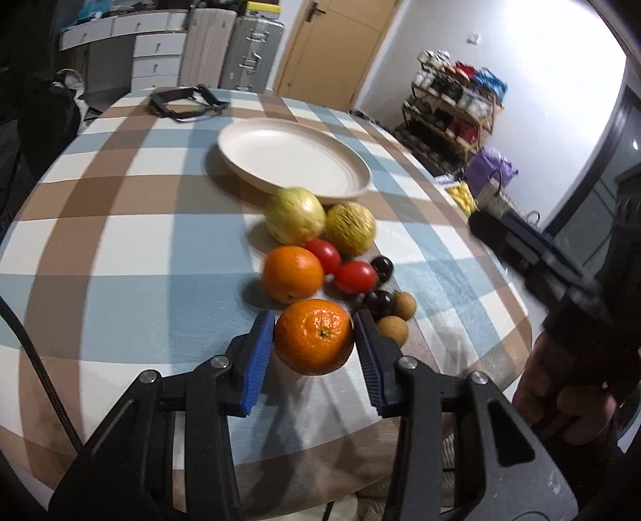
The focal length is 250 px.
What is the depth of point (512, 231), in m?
0.100
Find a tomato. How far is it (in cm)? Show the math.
Position in the image: (325, 252)
Endpoints: (314, 239), (336, 269)
Span in pixels = √((336 − 314)² + (269 − 239)²) = 37 px
Actual span ≈ 2.8 cm
Depth = focal length × actual span / span in pixels = 250 × 2.8 / 37 = 18.9 cm
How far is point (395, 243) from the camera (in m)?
0.267
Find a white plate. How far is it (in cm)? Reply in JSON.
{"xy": [275, 154], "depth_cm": 30.6}
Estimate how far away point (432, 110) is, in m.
1.447
